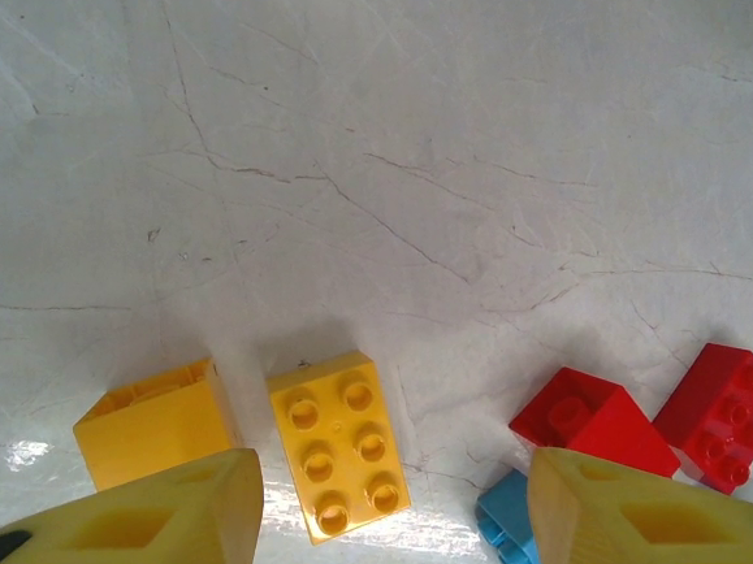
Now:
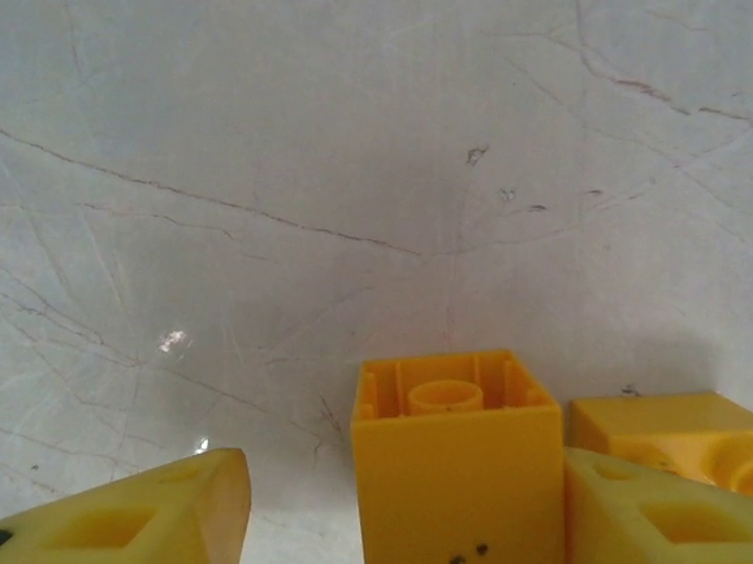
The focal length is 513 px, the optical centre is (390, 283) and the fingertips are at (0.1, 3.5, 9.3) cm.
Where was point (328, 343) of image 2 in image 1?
[76, 386]
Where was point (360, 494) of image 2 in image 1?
[91, 470]
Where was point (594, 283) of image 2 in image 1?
[259, 300]
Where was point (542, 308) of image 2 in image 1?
[228, 324]
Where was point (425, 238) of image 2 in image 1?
[132, 296]
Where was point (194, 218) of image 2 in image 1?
out of view
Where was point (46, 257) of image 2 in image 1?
out of view
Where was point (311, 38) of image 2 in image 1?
[9, 179]
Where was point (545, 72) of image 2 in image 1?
[187, 173]
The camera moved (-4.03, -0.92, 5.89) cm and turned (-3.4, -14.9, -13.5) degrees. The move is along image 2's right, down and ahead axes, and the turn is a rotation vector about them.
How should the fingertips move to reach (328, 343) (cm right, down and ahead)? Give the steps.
Match in image 1: (76, 386)
Lens distortion: small
With the camera's turn undone = (76, 386) rotated by (3.4, 14.9, 13.5) degrees = (228, 293)
Shift in x = 228 - 328 = -100 px
Pixels from centre = 228 - 390 = -162 px
Depth = (focal length * move right - pixels from centre * move ahead) / shift = (513 * (-4.03) - (-162) * 5.89) / (-100) = (-2067.39 - (-954.18)) / (-100) = -1113.21 / (-100) = 11.1 cm
Right of the camera = (x - centre x) * depth / focal length = (328 - 390) * 11.1 / 513 = -1.3 cm
Down from the camera = (y - centre y) * depth / focal length = (343 - 283) * 11.1 / 513 = 1.3 cm
From the fingertips = (right, down, depth) - fingertips = (-1.3, 1.3, 11.1) - (0.1, 3.5, 9.3) = (-1.4, -2.2, 1.8) cm
Would the fingertips close on that exact spot? no
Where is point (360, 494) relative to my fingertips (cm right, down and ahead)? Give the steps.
Match in image 1: (91, 470)
Lens distortion: small
With the camera's turn undone = (91, 470) rotated by (3.4, 14.9, 13.5) degrees = (225, 367)
Shift in x = 225 - 360 = -135 px
Pixels from centre = 225 - 390 = -165 px
Depth = (focal length * move right - pixels from centre * move ahead) / shift = (513 * (-4.03) - (-165) * 5.89) / (-135) = (-2067.39 - (-971.85)) / (-135) = -1095.54 / (-135) = 8.1 cm
Right of the camera = (x - centre x) * depth / focal length = (360 - 390) * 8.1 / 513 = -0.5 cm
Down from the camera = (y - centre y) * depth / focal length = (494 - 283) * 8.1 / 513 = 3.3 cm
From the fingertips = (right, down, depth) - fingertips = (-0.5, 3.3, 8.1) - (0.1, 3.5, 9.3) = (-0.6, -0.2, -1.2) cm
Would the fingertips close on that exact spot? yes
